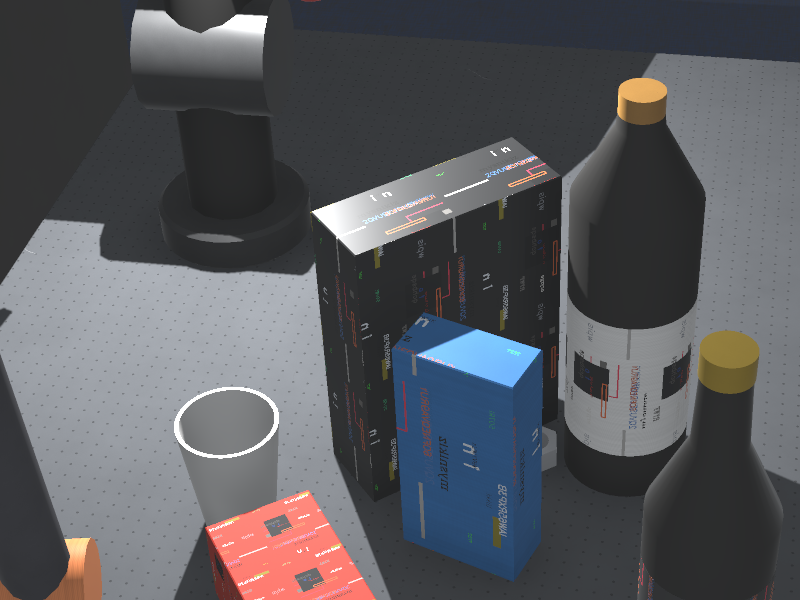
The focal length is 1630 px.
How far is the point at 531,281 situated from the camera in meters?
1.138

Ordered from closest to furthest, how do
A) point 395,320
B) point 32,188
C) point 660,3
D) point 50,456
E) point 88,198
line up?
point 395,320, point 50,456, point 88,198, point 32,188, point 660,3

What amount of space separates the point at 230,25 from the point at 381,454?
0.376m

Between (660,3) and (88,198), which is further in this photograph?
(660,3)

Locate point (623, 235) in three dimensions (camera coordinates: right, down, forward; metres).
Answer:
(0.141, -0.041, 1.028)

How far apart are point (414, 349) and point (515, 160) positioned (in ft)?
0.546

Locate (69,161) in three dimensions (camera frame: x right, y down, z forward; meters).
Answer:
(-0.341, -0.143, 1.681)

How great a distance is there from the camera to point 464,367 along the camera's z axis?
40.09 inches

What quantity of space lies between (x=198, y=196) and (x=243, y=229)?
0.164 feet

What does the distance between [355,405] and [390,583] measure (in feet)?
0.410

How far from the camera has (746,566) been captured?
87.6 centimetres

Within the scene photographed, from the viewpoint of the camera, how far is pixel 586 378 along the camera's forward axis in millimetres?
1118

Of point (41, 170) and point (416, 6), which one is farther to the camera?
point (416, 6)

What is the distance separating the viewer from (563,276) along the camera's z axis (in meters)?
1.375

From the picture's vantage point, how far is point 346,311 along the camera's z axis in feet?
3.564

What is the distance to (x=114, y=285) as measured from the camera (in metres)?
1.394

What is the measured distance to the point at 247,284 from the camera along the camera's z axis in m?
1.386
